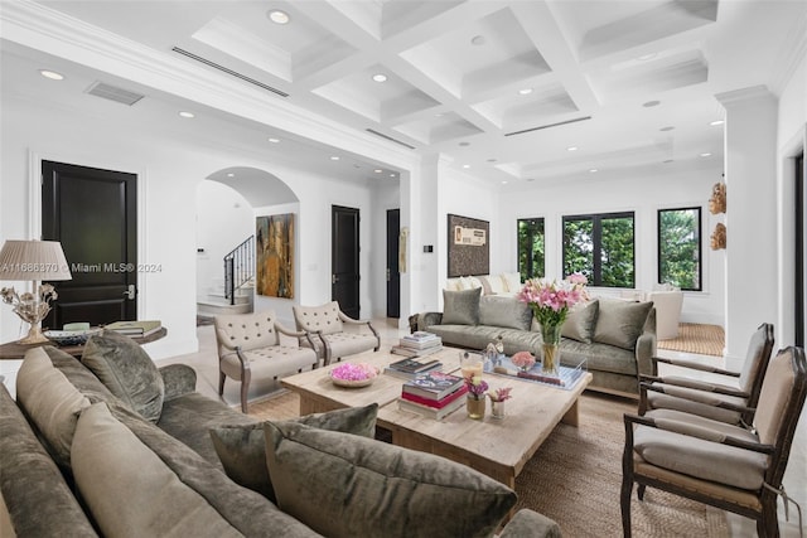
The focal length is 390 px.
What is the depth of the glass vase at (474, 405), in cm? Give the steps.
Edges: (472, 395), (472, 419)
Physical size ≈ 12.3 cm
Apparent size = 419 - 395 = 24 px
Depth = focal length · physical size / apparent size = 390 · 12.3 / 24 = 199.9 cm
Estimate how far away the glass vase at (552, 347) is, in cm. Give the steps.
Edges: (551, 325), (551, 374)
Physical size ≈ 33.2 cm
Apparent size = 374 - 325 = 49 px
Depth = focal length · physical size / apparent size = 390 · 33.2 / 49 = 264.2 cm
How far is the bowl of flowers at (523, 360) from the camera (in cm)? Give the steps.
Edges: (510, 360), (535, 360)
Physical size ≈ 17.1 cm
Apparent size = 535 - 510 = 25 px
Depth = focal length · physical size / apparent size = 390 · 17.1 / 25 = 266.8 cm
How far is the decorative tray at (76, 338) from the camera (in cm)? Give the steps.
Edges: (44, 333), (101, 330)
Physical size ≈ 36.3 cm
Apparent size = √((101 - 44)² + (333 - 330)²) = 57 px
Depth = focal length · physical size / apparent size = 390 · 36.3 / 57 = 248.4 cm
